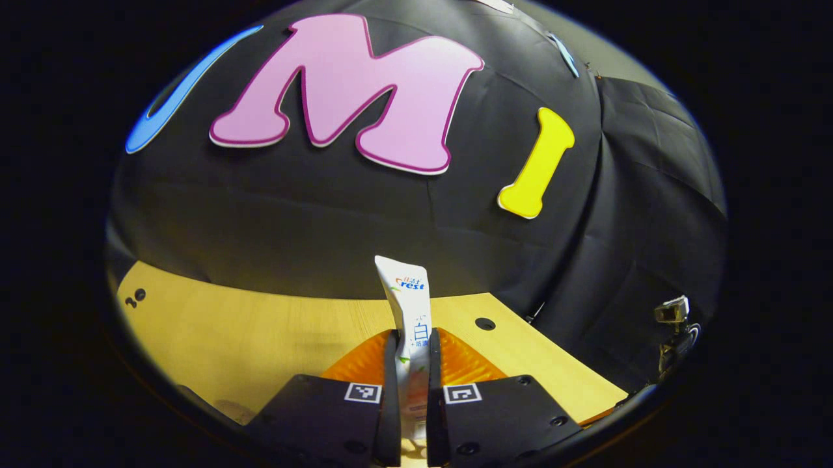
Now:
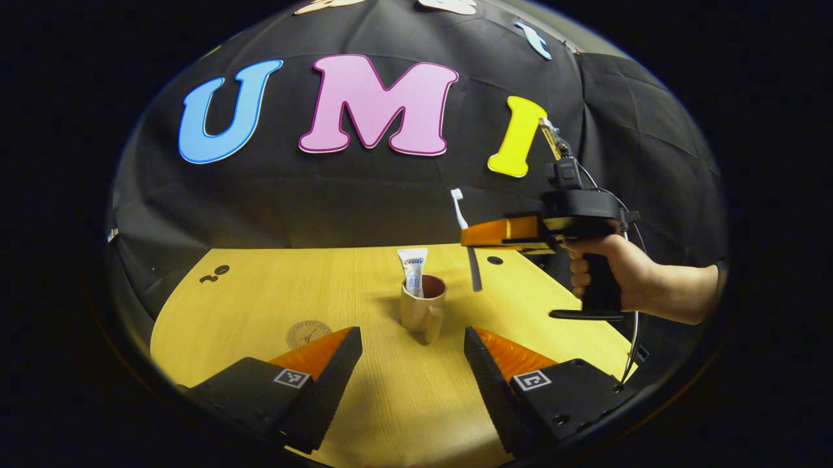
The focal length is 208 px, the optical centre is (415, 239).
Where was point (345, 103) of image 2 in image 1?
[301, 68]
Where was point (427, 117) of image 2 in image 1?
[428, 110]
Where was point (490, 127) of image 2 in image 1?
[511, 143]
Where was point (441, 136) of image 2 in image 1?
[445, 145]
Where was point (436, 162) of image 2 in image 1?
[429, 186]
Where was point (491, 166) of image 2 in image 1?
[501, 201]
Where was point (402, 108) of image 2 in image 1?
[391, 87]
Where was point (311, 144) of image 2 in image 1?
[226, 131]
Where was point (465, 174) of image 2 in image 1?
[466, 210]
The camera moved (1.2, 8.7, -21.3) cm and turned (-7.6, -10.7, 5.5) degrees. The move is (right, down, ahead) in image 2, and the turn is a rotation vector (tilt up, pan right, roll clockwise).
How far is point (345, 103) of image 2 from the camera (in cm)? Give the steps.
Match in image 1: (301, 68)
Lens distortion: too large to triangulate
Depth by eye ≈ 35.6 cm
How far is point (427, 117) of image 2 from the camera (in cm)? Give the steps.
Match in image 1: (428, 110)
Lens distortion: too large to triangulate
Depth by eye ≈ 42.8 cm
